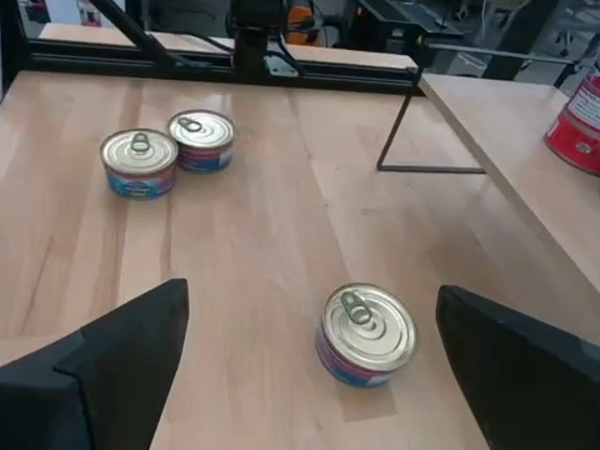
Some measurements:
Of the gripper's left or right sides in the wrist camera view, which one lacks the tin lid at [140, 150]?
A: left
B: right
B: right
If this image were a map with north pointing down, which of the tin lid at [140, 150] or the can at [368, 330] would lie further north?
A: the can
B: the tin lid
A: the can
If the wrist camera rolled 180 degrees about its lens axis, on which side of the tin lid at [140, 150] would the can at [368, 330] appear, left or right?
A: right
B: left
B: left
